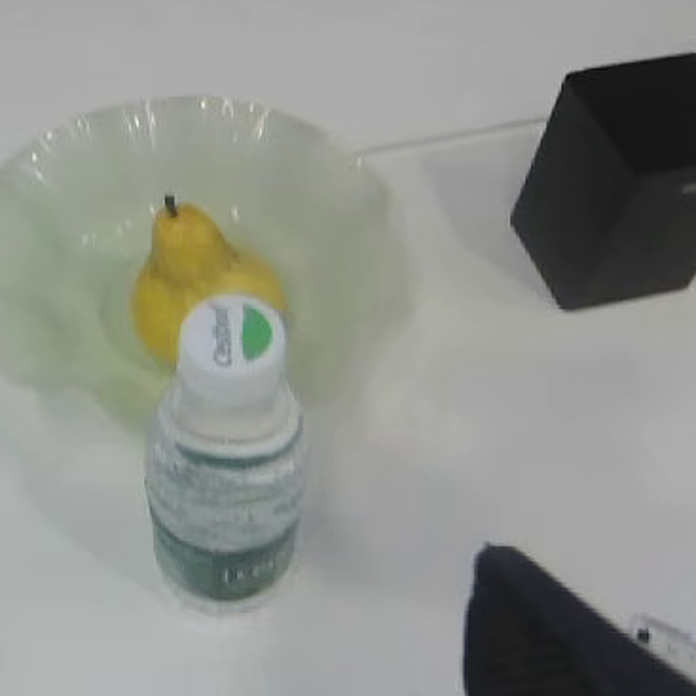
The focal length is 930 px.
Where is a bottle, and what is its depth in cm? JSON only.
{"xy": [226, 439], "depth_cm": 28.9}
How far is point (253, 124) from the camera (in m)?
0.514
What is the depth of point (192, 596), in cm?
38.1
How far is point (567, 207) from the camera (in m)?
0.468
